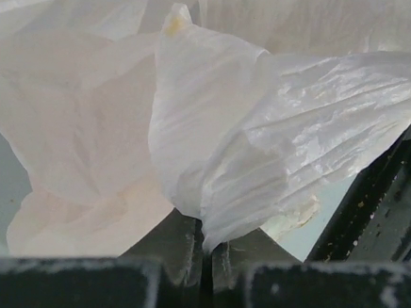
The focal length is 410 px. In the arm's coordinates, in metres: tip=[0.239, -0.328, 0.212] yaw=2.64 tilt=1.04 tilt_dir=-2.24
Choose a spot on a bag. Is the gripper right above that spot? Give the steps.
Bag: at (284, 128)
Where the gripper would land: (210, 189)
Offset right in the image ~ -0.003 m
Offset up in the image ~ 0.012 m
Image right, in the arm's axes = (cos(yaw), sin(yaw)) = (cos(2.64), sin(2.64)) = (-0.877, 0.481)
Image up, in the arm's axes = (-sin(yaw), cos(yaw)) = (-0.481, -0.877)
Move = offset right * image right + offset up * image up = -0.003 * (-0.877, 0.481) + 0.012 * (-0.481, -0.877) = (-0.003, -0.012) m
New position = tip + move = (0.239, -0.328) + (-0.003, -0.012) = (0.236, -0.340) m
Distance to move = sqrt((-0.003)**2 + (-0.012)**2) = 0.012 m
Lined up (within 0.02 m)? 0.012 < 0.02, so yes
